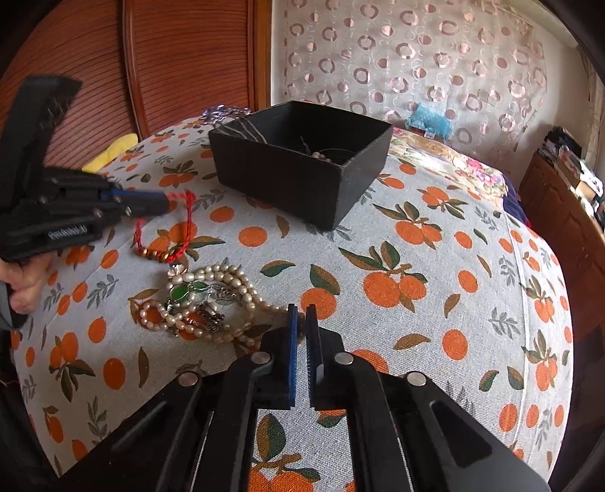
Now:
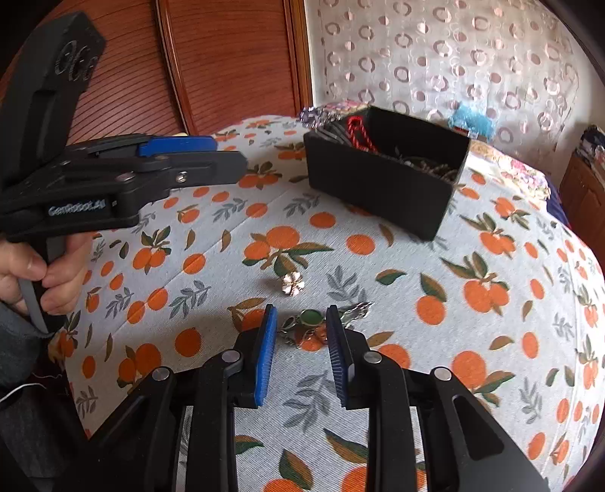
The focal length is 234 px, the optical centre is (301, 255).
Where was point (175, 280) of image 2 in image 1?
[94, 274]
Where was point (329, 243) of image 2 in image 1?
[222, 236]
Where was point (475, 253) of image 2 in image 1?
[385, 242]
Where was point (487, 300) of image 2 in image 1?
[395, 293]
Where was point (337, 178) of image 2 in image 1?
[238, 172]
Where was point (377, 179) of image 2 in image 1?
[270, 169]
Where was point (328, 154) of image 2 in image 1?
[227, 149]
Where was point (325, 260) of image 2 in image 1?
[215, 252]
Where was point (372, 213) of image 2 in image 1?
[272, 205]
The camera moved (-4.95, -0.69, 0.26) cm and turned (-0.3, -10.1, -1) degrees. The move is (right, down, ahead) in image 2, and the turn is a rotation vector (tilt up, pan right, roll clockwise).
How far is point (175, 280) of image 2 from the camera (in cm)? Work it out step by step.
In image 1: (94, 274)
Lens distortion: too large to triangulate
Estimated depth ≈ 16.5 cm
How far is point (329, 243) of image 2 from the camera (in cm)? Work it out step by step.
In image 1: (222, 236)
Lens distortion: small
Without the rotation = (222, 236) rotated by (0.3, 10.1, 1) degrees = (266, 235)
Shift in x = 266 − 329 = -63 px
Pixels from centre = 266 − 301 = -35 px
Depth = (focal length × move right − pixels from centre × move ahead) ÷ shift = (234 × (-4.95) − (-35) × 0.26) ÷ (-63) = (-1158.3 − (-9.1)) ÷ (-63) = -1149.2 ÷ (-63) = 18.2 cm
